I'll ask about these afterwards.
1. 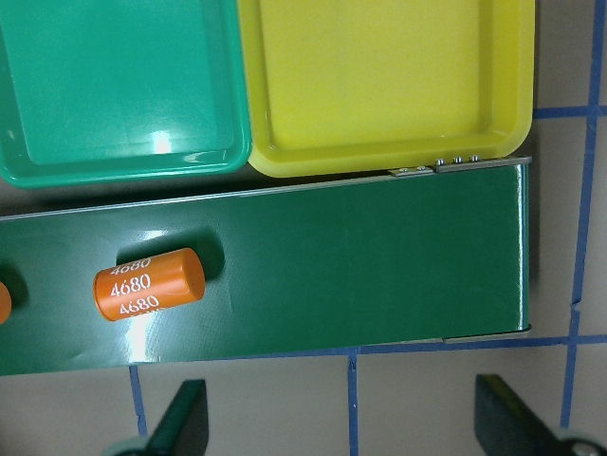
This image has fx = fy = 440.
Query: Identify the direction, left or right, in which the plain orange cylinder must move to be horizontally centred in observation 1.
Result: right
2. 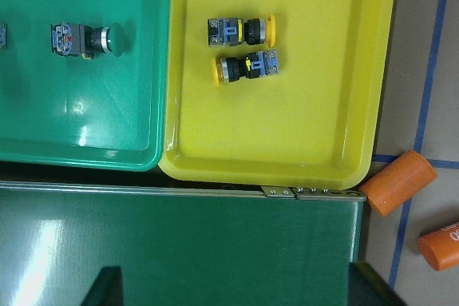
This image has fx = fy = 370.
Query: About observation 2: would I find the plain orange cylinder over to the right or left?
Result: right
